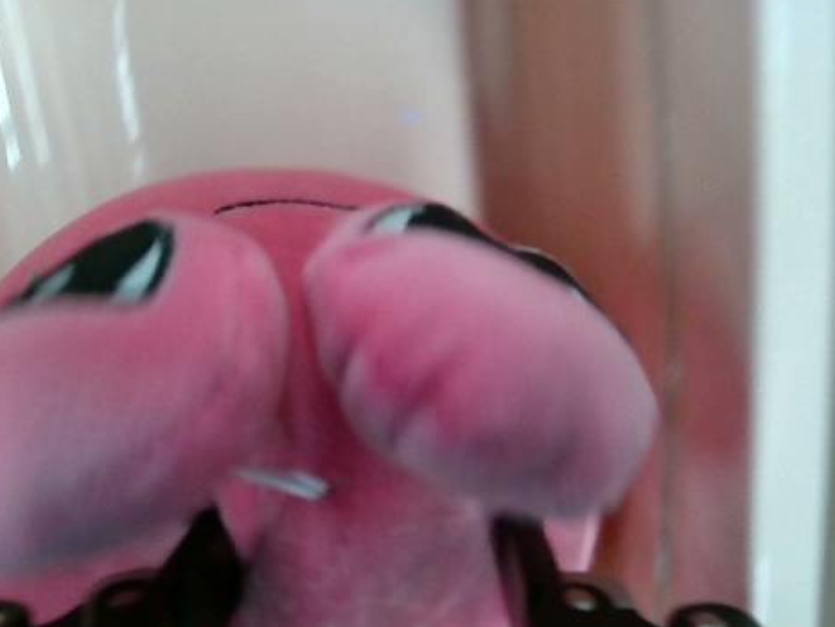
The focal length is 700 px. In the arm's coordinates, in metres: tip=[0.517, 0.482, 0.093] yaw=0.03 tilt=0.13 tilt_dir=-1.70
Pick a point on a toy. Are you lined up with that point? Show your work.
Toy: at (298, 421)
Spot straight below the gripper: (380, 532)
Error right in the image ≈ -0.014 m
Error up in the image ≈ 0.035 m
Image right, in the arm's axes = (cos(yaw), sin(yaw)) = (cos(0.03), sin(0.03)) = (1.000, 0.030)
Image up, in the arm's axes = (-sin(yaw), cos(yaw)) = (-0.030, 1.000)
Move = error right * image right + error up * image up = -0.014 * (1.000, 0.030) + 0.035 * (-0.030, 1.000) = (-0.015, 0.035) m
Target = tip + move = (0.517, 0.482) + (-0.015, 0.035) = (0.502, 0.517) m
Distance to move = sqrt((-0.015)^2 + 0.035^2) = 0.038 m
Lined up (within 0.02 m)? 0.038 >= 0.02, so no
